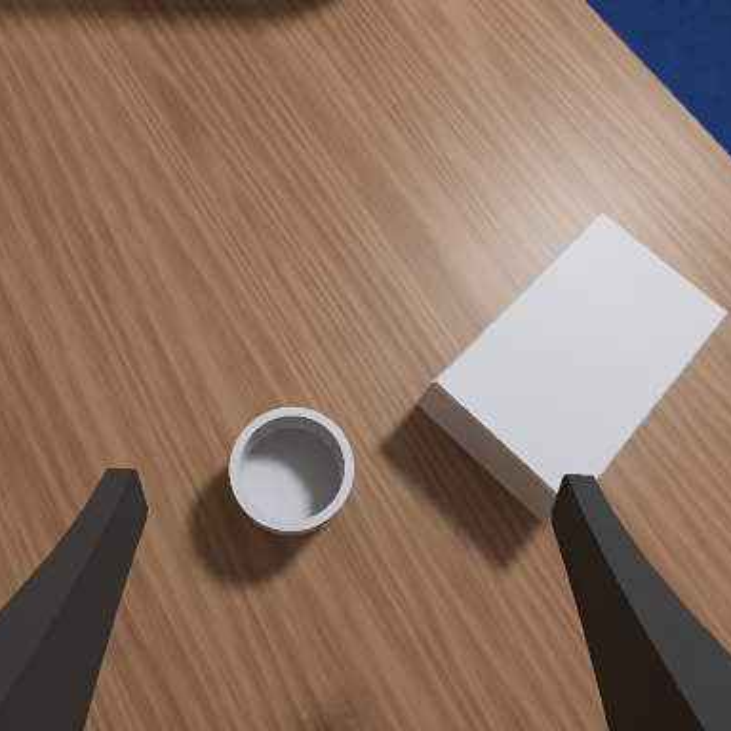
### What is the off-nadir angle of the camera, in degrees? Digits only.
22

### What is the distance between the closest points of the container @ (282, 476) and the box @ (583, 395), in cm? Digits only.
2.8

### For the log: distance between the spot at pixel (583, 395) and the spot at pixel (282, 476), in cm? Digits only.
8.7

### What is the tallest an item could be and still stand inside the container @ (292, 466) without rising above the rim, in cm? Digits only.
1.4

